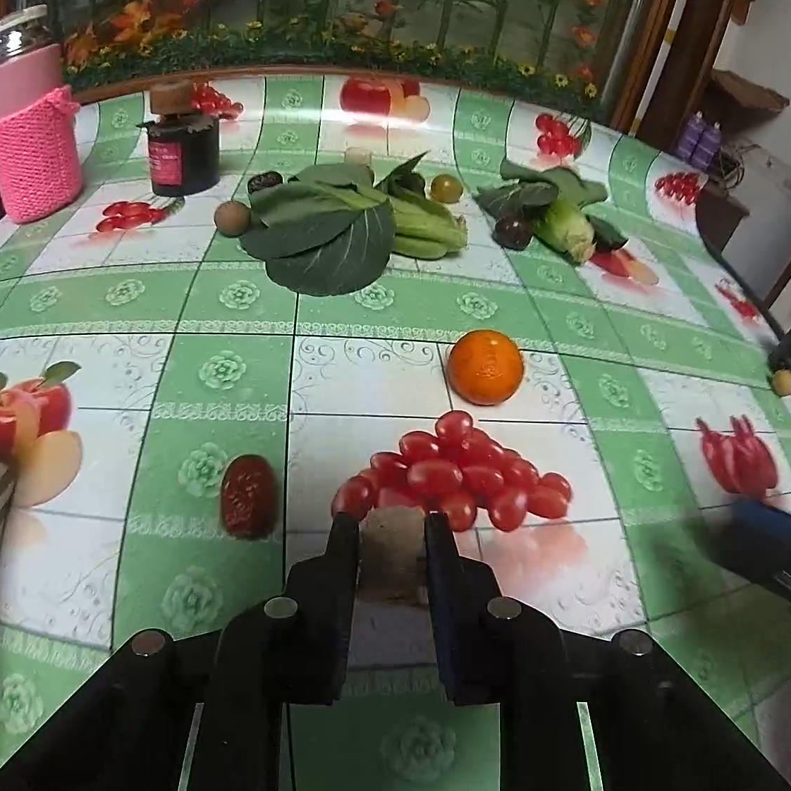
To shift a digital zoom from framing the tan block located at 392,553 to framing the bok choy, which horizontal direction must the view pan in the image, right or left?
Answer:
Right
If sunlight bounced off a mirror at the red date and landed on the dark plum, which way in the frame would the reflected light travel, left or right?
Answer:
Right
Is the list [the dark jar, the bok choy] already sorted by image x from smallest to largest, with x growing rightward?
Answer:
Yes
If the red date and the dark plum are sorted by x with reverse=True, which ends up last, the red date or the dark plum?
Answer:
The red date
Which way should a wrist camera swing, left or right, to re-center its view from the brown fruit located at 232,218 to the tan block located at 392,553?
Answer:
Right
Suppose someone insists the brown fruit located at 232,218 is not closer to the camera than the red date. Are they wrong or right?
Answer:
Right
